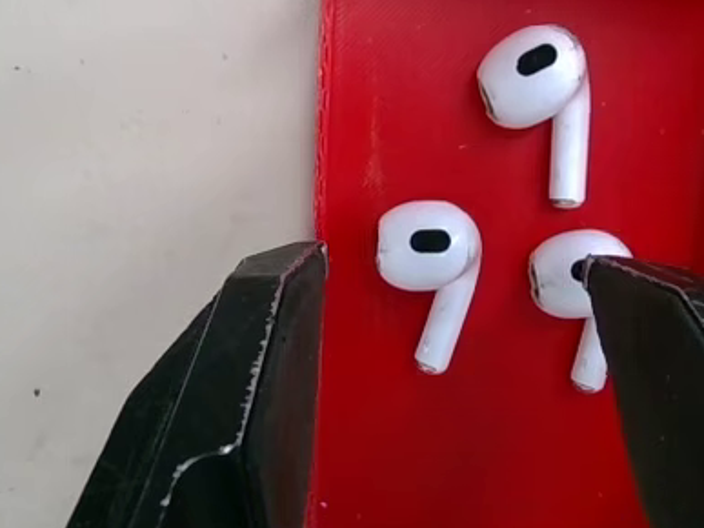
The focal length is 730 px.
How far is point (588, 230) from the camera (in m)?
0.131
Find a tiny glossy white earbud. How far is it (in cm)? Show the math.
Location: (532, 79)
Edges: (496, 123), (590, 112)
Span in the image = √((590 − 496)² + (123 − 112)²) = 95 px
Physical span ≈ 1.6 cm
Distance from the camera = focal length × physical span / span in the image = 730 × 1.6 / 95 = 12.3 cm
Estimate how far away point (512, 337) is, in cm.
13.4
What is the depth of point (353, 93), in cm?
12.2
